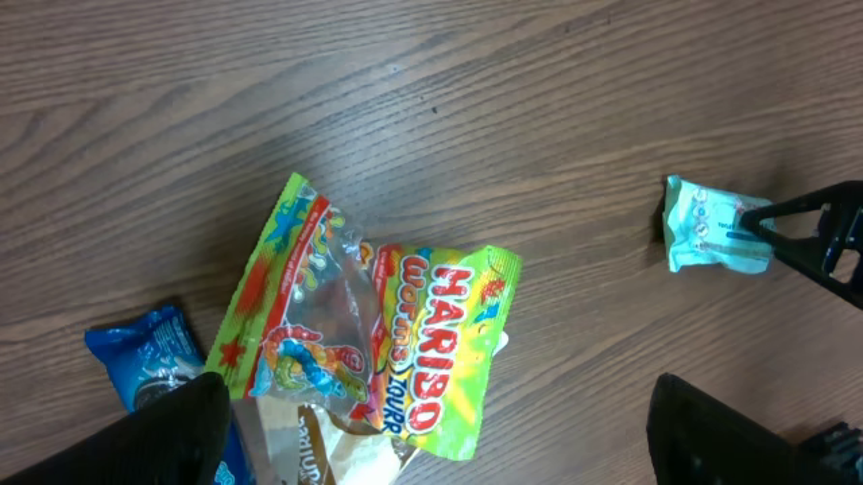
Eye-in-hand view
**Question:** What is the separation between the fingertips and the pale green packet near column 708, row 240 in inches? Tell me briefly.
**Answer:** That's about 14.5 in.

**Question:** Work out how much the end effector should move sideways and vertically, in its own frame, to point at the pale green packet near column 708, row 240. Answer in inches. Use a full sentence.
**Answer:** The gripper should go 9.3 in to the right and 3.5 in down.

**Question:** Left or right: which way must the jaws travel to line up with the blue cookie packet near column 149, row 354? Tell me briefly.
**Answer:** Left, no doubt.

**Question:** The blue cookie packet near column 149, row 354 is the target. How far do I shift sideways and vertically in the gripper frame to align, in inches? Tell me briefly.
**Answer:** It's 7.2 in to the left and 4.5 in down.

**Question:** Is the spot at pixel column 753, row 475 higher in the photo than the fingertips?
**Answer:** No.

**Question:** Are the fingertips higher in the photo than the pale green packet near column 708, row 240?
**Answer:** No.

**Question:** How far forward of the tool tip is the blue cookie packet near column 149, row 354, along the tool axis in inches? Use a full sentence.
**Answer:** The blue cookie packet near column 149, row 354 is 5.8 in ahead.

